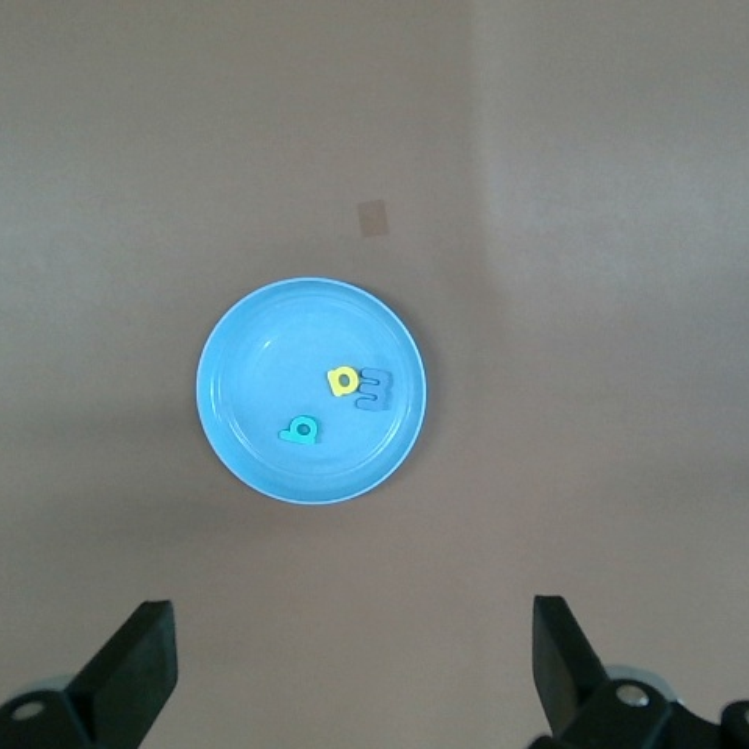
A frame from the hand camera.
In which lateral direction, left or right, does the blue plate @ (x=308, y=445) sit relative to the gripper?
left

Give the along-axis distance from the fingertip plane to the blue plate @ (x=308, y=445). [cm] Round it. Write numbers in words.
thirty-eight centimetres

